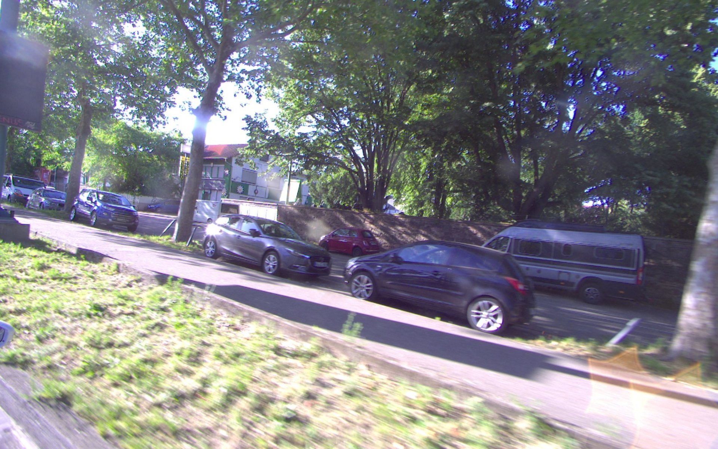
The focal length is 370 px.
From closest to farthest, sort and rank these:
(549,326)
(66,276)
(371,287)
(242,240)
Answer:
1. (66,276)
2. (371,287)
3. (549,326)
4. (242,240)

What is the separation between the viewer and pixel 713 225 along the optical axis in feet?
16.0

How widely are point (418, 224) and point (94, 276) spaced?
1590cm

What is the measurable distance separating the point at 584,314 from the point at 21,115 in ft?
47.8

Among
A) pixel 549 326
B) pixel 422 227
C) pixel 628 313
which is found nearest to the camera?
pixel 549 326

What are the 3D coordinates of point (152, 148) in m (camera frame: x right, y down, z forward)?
(-23.38, -9.26, 41.44)

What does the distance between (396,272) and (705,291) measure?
4481mm

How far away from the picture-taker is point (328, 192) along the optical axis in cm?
2940

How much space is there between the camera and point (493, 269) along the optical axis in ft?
20.7

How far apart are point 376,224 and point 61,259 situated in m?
16.0

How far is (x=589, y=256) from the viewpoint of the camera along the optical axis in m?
13.1

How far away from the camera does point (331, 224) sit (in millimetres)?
23511

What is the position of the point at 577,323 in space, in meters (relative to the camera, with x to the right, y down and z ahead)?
(4.99, 1.98, 8.49)

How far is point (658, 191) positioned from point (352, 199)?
1819cm

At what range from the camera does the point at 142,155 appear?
134 feet

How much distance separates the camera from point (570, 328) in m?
7.93

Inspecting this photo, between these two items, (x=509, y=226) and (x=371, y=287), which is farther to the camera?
(x=509, y=226)

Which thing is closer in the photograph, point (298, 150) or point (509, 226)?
point (509, 226)

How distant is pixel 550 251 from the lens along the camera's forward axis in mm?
13868

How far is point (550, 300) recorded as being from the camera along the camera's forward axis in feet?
41.3

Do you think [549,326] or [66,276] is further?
[549,326]

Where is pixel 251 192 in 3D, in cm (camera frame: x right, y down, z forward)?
(-1300, -484, 4402)

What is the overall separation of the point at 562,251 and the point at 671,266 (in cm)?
423
